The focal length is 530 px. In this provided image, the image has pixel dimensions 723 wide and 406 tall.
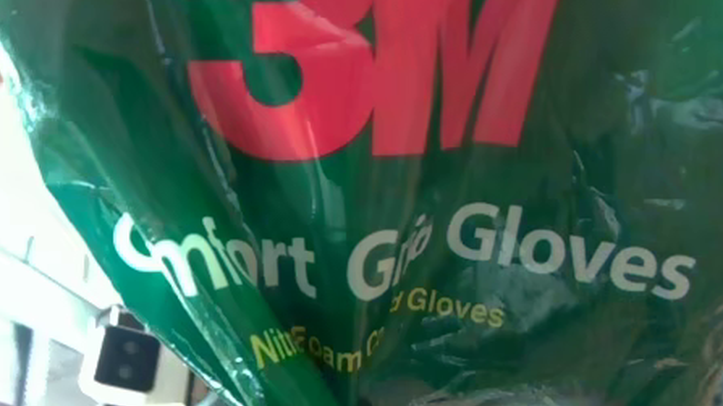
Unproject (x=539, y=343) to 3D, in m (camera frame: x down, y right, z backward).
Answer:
(0.026, 0.033, -0.100)

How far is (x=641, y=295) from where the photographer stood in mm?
94

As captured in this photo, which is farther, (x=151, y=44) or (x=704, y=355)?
(x=704, y=355)

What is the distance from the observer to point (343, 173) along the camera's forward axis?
2.91 inches

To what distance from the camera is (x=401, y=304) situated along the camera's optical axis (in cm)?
9.1

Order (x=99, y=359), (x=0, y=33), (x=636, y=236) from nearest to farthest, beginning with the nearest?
(x=0, y=33) < (x=636, y=236) < (x=99, y=359)

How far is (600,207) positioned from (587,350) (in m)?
0.028

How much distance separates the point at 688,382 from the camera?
97mm

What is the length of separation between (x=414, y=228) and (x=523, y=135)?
22mm

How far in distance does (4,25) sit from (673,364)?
119 mm

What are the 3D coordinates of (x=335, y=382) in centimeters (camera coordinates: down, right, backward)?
(2.8, -0.4, -7.9)

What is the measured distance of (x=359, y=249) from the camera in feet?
0.251

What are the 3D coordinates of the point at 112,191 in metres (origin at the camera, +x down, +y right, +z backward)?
(-0.002, -0.034, -0.069)

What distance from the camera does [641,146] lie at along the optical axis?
0.277ft

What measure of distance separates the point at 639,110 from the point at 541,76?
0.052 ft

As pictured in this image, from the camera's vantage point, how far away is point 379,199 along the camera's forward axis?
7.6cm

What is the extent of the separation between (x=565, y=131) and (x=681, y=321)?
40 mm

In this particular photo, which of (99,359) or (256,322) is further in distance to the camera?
(99,359)

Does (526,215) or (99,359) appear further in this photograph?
(99,359)

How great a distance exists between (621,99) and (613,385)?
2.12 inches

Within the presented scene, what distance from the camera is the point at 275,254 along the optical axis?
0.077 meters

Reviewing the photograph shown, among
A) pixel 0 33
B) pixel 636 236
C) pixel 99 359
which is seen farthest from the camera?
pixel 99 359

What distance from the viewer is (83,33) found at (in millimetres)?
68
